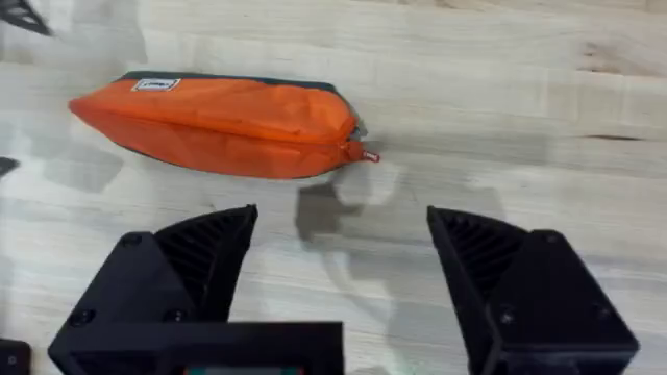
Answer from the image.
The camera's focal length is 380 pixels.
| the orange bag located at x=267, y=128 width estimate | 0.082 m |
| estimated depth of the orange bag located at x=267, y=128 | 0.297 m |
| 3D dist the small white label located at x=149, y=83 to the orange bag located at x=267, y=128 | 0.122 m |
